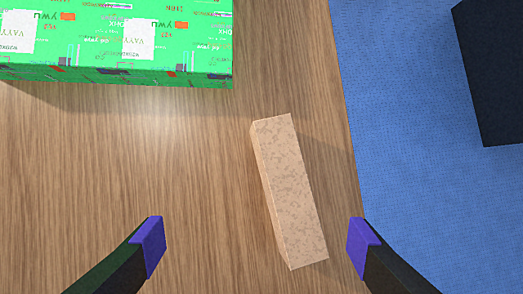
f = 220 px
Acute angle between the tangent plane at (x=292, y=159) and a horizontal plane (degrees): 0
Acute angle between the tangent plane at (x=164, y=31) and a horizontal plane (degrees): 0
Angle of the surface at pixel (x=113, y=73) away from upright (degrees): 0
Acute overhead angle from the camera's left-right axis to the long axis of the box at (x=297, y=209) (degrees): 76
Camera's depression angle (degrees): 80
